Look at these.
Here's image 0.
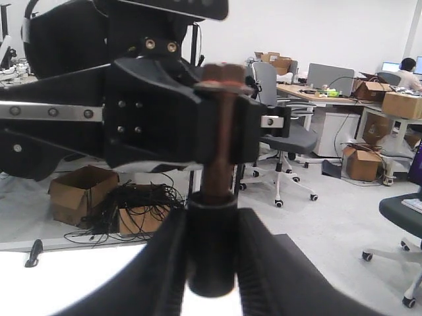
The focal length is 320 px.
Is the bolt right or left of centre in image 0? left
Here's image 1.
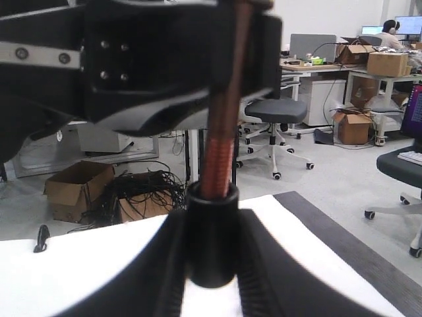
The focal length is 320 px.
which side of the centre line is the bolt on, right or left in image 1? left
